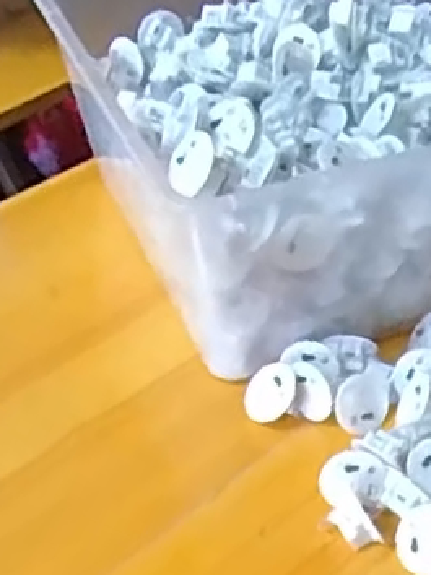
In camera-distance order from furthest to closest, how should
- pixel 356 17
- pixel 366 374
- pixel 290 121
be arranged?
pixel 356 17 → pixel 290 121 → pixel 366 374

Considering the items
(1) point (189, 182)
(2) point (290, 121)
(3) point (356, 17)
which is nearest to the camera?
(1) point (189, 182)

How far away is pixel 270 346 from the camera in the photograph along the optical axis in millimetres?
515

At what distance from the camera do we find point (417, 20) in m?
0.616

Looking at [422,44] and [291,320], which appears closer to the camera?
[291,320]

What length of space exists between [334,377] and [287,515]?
0.089m

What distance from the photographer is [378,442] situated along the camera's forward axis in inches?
17.85

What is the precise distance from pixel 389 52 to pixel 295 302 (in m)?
0.210

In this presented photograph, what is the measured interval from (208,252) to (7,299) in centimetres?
20.1

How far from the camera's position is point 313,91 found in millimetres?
602

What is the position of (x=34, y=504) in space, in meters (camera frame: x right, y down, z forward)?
(-0.093, 0.112, 0.479)

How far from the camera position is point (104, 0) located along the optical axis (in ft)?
2.132

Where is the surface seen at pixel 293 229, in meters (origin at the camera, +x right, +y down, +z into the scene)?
(0.038, -0.028, 0.459)

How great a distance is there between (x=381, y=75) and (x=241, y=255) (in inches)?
8.82

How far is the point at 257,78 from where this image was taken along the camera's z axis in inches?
24.00

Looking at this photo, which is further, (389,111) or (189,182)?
(389,111)

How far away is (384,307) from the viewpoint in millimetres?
533

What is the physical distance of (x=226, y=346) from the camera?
0.504 m

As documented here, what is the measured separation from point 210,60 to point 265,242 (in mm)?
211

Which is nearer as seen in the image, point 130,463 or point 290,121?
point 130,463

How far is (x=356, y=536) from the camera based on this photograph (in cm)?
42.4

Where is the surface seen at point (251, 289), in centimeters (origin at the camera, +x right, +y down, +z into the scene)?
(1.9, 0.2, 47.9)

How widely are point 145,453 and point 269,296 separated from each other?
0.355 ft
